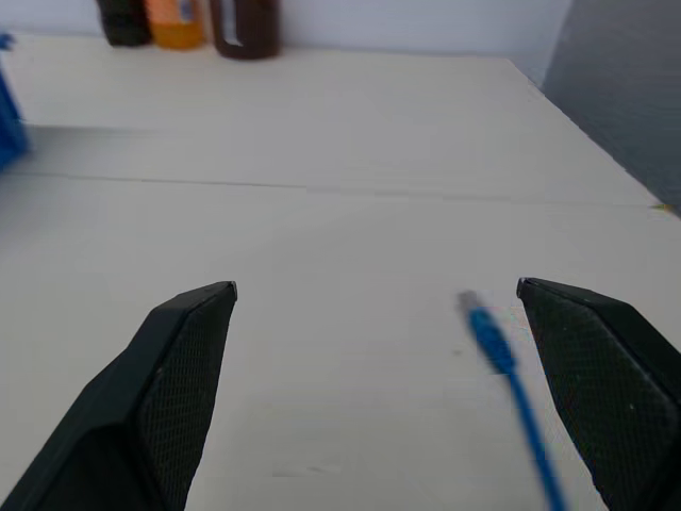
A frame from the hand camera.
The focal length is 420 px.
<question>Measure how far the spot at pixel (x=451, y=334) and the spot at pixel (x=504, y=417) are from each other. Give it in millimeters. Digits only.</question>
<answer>48</answer>
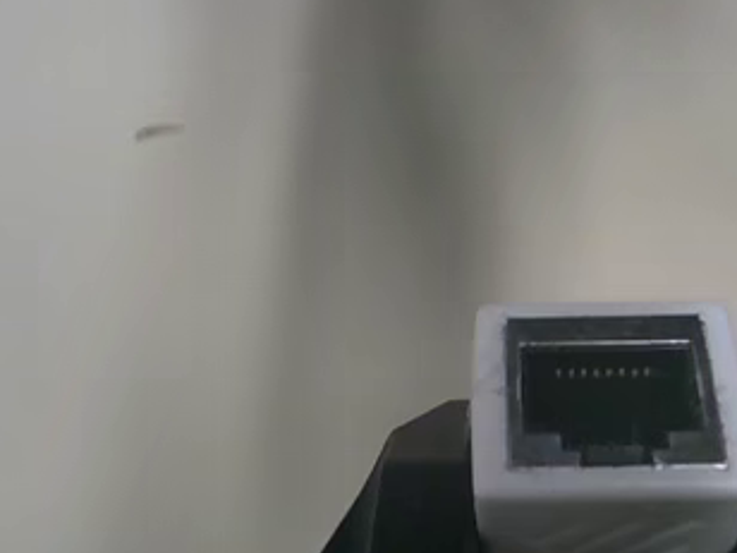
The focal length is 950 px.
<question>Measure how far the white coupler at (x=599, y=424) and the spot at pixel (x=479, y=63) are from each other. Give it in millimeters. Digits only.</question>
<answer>97</answer>
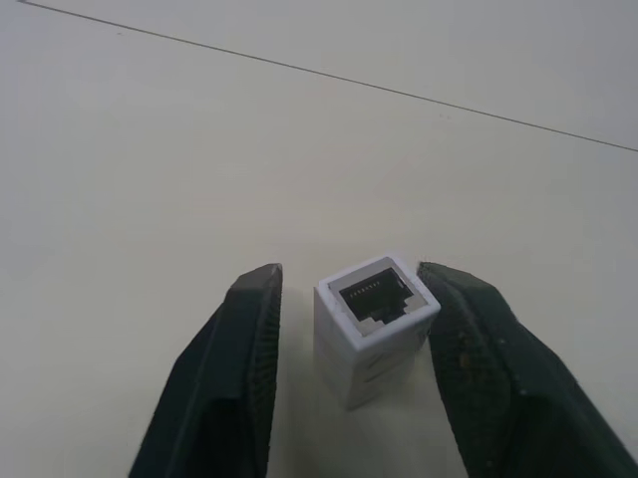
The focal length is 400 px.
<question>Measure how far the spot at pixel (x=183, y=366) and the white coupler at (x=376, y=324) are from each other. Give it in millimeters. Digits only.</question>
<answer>37</answer>
